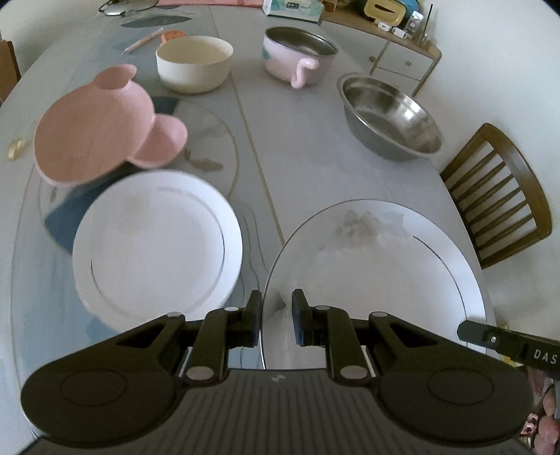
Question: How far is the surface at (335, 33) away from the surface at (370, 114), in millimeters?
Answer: about 541 mm

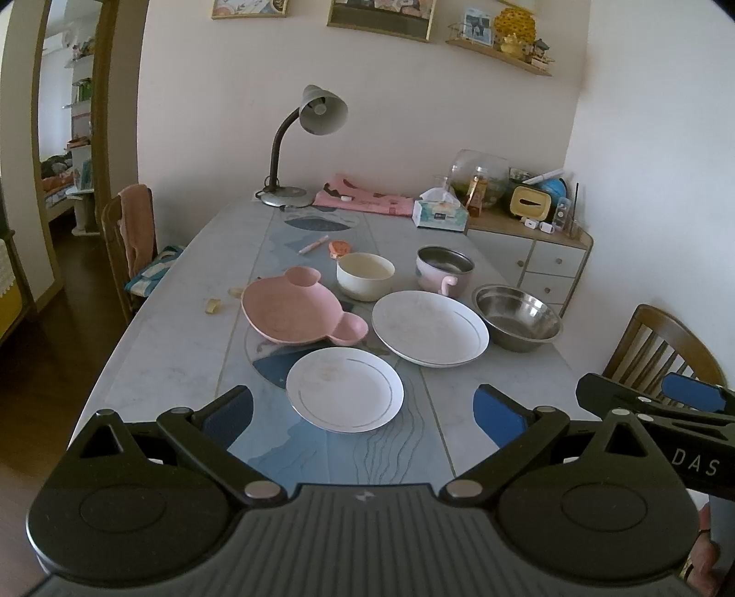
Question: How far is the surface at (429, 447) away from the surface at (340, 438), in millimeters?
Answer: about 112 mm

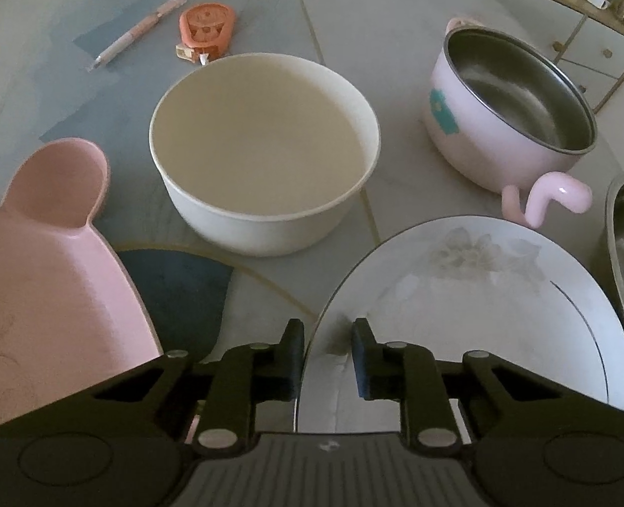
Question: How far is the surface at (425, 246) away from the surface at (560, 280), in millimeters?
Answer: about 92 mm

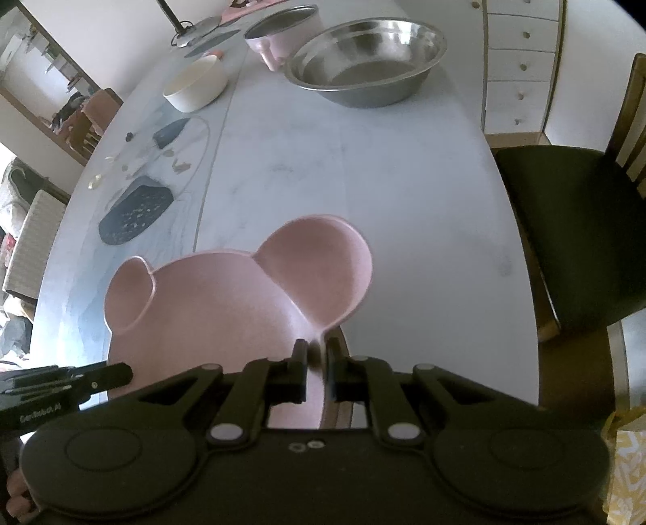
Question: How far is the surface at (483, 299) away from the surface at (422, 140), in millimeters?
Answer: about 160 mm

